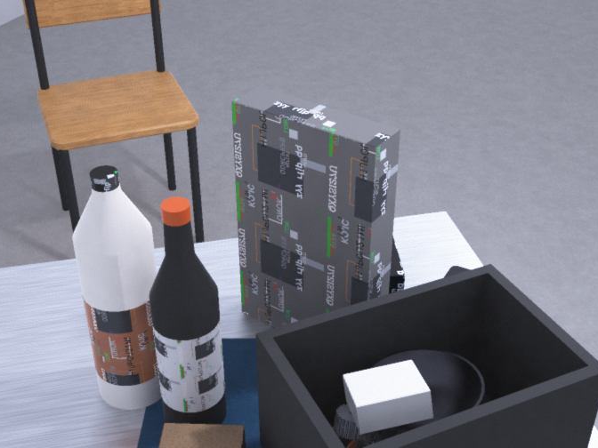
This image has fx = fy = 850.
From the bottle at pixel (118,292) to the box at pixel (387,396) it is 321mm.
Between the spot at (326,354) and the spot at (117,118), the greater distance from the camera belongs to the spot at (117,118).
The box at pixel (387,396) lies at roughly 841mm from the camera.
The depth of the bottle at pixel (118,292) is 947mm.
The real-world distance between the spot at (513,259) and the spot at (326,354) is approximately 1895mm.
